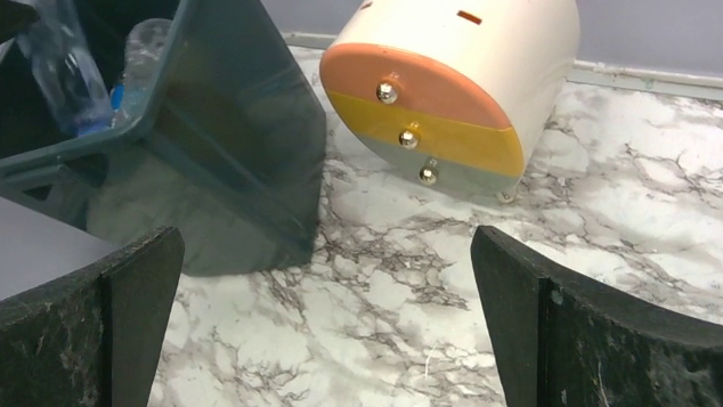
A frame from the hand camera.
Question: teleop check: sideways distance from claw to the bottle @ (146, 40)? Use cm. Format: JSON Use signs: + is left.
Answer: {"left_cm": 17.5}

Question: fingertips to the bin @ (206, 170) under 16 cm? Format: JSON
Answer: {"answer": false}

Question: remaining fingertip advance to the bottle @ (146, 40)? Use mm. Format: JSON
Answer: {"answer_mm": 307}

